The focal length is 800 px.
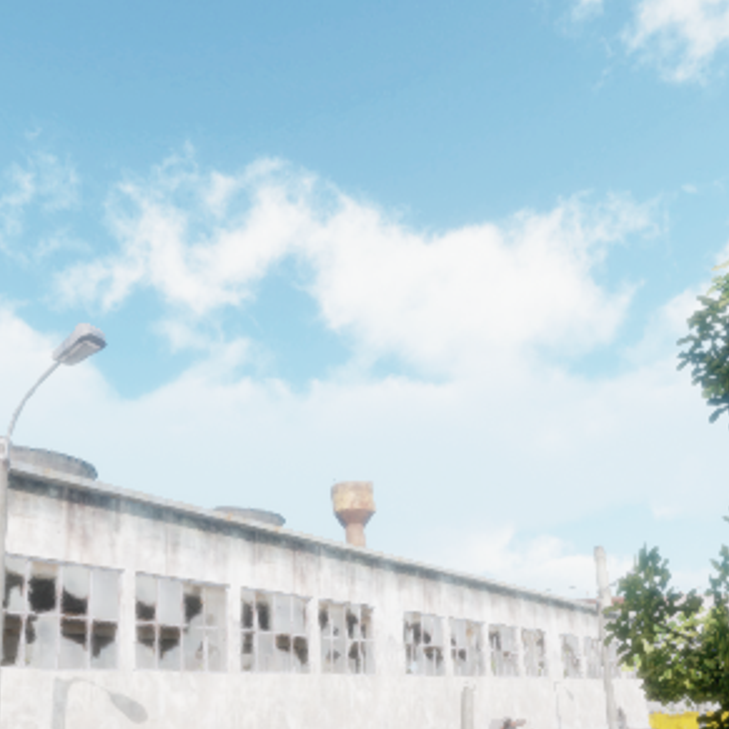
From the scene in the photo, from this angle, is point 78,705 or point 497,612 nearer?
point 78,705

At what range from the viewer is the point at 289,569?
26064 millimetres

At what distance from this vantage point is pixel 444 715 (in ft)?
105

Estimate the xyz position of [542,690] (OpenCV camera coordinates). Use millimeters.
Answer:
(9625, 17841, 41064)

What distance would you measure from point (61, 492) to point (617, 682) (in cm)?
4487

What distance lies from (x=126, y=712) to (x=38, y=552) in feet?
15.4

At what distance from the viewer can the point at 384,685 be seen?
94.5 feet

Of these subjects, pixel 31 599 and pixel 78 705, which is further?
pixel 31 599

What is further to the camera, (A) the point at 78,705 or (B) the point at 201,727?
(B) the point at 201,727

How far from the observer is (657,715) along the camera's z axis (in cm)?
6789

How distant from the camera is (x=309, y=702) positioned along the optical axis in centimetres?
2491

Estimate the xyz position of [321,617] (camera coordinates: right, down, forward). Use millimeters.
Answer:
(-2741, 16436, 48921)

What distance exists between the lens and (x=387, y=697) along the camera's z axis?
2871cm

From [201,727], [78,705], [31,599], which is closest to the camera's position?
[78,705]

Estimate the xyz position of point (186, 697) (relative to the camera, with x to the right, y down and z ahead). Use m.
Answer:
(-4.93, 9.29, 20.70)

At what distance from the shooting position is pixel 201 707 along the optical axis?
2103 cm

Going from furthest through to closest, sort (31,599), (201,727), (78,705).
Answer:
1. (31,599)
2. (201,727)
3. (78,705)

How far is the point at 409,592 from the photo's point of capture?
32211 mm

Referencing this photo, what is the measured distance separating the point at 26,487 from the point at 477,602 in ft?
80.3

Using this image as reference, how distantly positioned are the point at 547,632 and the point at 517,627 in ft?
13.5

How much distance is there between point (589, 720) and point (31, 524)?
39237mm

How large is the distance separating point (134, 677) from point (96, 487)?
502 centimetres

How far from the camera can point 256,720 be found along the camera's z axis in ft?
74.3
